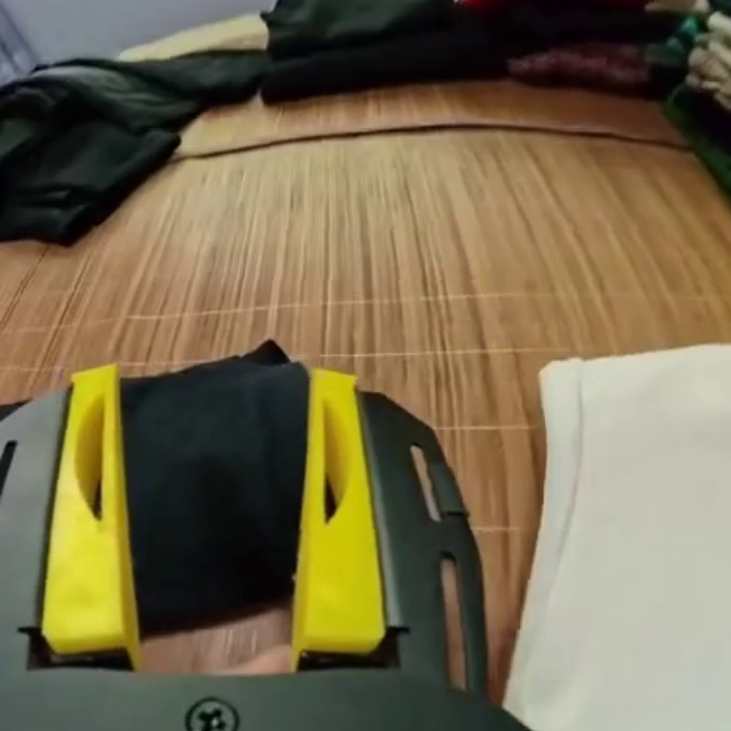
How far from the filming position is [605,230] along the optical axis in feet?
1.438

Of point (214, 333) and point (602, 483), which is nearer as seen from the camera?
point (602, 483)

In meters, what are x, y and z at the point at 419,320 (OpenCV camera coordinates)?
(0.047, -0.038, 0.385)

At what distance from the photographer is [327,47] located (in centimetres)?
61.2

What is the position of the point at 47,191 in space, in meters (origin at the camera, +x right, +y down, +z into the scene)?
(-0.460, -0.280, 0.513)

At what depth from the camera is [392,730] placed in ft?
0.147

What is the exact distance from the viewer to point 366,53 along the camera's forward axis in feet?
1.989

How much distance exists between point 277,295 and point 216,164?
29.5 cm

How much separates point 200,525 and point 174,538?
0.018 m

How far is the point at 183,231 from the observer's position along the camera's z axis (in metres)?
0.489

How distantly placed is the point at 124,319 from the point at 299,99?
1.585ft

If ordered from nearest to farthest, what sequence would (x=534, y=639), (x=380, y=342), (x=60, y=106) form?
(x=534, y=639)
(x=380, y=342)
(x=60, y=106)

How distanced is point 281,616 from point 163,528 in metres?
0.098

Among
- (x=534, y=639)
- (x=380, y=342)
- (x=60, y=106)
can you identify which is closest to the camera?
(x=534, y=639)

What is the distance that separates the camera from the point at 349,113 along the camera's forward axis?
0.604 m

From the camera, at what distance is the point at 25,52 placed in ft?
4.842

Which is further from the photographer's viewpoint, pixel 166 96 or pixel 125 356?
pixel 166 96

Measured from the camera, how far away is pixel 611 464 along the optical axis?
228mm

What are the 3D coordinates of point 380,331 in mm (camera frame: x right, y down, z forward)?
(13, -29, 381)

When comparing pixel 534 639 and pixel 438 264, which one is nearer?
pixel 534 639

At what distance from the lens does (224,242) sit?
46.8 cm

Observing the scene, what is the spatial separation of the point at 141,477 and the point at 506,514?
0.242 m

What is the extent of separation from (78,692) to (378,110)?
0.703m
